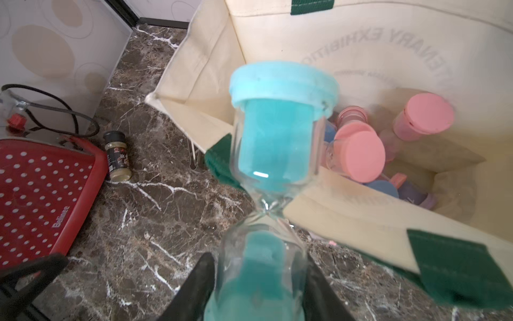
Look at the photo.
A crop window starts centred on the image; to move it farther from the canvas bag at column 394, row 49, should it slide right or left?
left

Panning which way, left or right, would bring the canvas bag at column 394, row 49 through the centre of the view before it exits?
right

